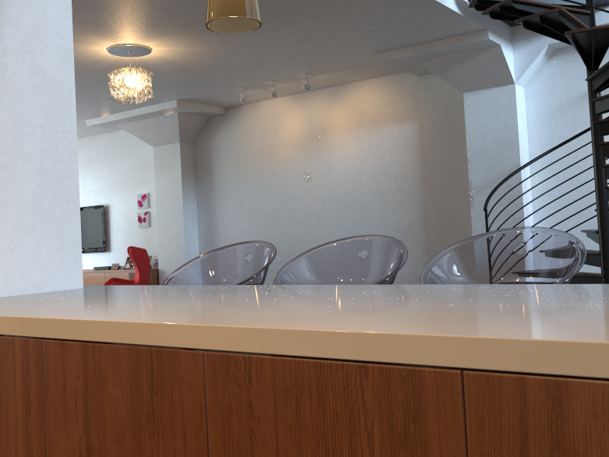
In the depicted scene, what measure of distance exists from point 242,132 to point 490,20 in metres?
4.32

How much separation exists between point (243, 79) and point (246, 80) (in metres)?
0.10

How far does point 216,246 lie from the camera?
10507mm

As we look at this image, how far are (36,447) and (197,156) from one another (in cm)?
915

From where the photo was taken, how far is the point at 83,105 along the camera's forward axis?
9565mm

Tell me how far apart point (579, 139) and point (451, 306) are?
652 cm

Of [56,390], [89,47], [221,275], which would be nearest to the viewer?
[56,390]

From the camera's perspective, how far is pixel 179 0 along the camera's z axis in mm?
5568

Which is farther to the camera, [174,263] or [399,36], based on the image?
[174,263]

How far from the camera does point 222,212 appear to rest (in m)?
10.4

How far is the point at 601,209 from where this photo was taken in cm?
581

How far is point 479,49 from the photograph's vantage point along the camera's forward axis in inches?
286

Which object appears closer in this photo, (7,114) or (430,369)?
(430,369)

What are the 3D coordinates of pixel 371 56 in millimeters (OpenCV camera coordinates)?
(758, -1935, 7697)

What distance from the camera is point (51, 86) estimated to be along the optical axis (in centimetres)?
282

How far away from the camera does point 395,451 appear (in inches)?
45.7

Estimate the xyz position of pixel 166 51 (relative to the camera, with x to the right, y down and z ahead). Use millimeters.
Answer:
(-1424, -1821, 7070)

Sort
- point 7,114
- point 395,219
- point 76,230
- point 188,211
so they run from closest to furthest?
point 7,114
point 76,230
point 395,219
point 188,211

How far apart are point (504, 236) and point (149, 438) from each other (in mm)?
1467

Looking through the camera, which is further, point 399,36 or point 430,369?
point 399,36

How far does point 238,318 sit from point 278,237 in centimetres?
831

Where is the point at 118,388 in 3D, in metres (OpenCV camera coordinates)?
(-0.42, 0.36, 1.58)

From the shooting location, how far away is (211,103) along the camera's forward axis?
993 cm
